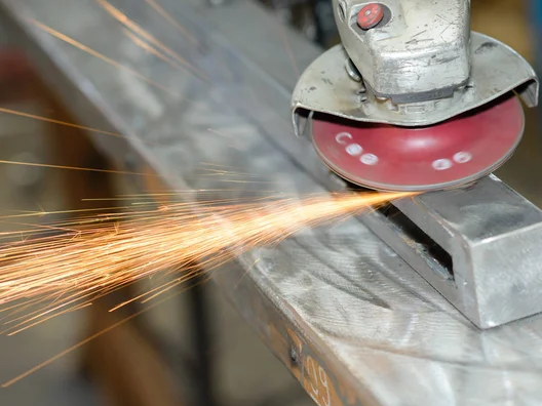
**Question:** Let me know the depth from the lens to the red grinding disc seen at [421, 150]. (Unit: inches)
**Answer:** 30.4

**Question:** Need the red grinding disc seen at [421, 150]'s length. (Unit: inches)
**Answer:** 4.6

